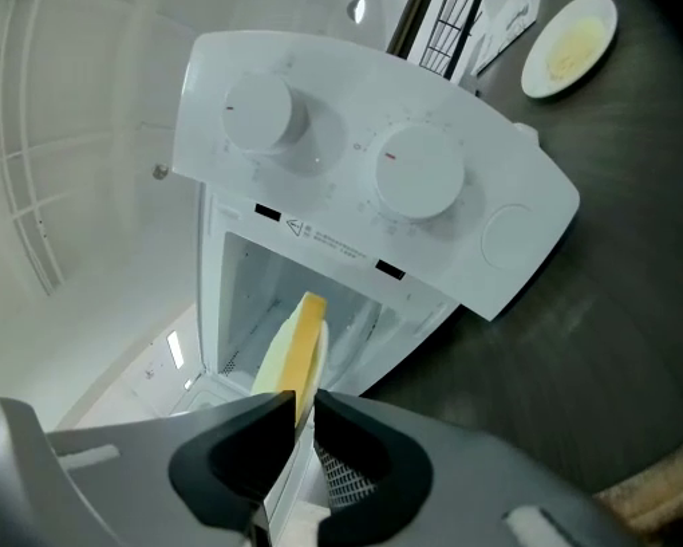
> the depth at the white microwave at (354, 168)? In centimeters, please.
9.5 cm
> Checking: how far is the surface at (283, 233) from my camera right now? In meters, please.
0.153 m
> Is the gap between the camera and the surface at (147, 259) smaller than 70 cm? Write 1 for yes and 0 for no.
0
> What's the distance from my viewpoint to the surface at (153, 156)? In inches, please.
66.5 in
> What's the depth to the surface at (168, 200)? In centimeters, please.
219.6 cm
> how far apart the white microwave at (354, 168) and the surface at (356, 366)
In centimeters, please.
20.0 cm
